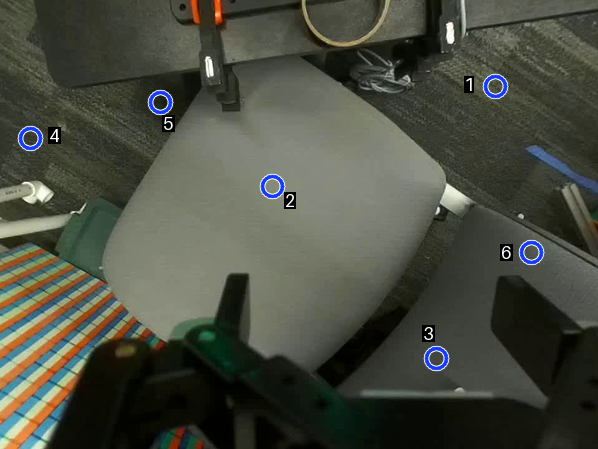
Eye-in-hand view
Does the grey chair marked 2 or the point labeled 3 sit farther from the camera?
The grey chair marked 2 is more distant.
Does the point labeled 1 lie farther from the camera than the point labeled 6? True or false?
true
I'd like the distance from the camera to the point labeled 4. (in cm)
Close to 138.6 cm.
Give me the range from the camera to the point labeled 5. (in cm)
135.0 cm or so.
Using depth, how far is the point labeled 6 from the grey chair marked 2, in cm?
Estimated: 38.6 cm.
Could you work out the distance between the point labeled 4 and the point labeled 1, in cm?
The distance is about 137.9 cm.
